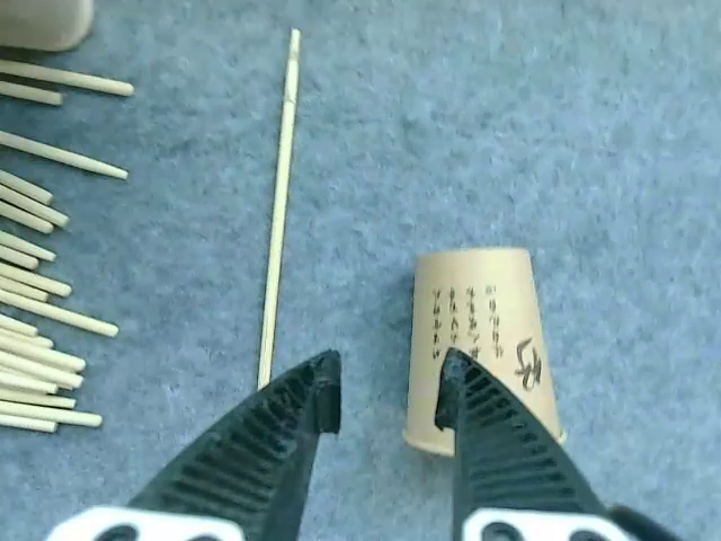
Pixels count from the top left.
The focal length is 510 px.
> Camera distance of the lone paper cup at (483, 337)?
205mm.
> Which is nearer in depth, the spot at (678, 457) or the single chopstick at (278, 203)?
The single chopstick at (278, 203).
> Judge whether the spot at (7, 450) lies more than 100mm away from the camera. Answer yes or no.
Yes.
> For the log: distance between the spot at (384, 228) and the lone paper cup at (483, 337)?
84mm.
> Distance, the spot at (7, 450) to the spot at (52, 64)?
183mm.
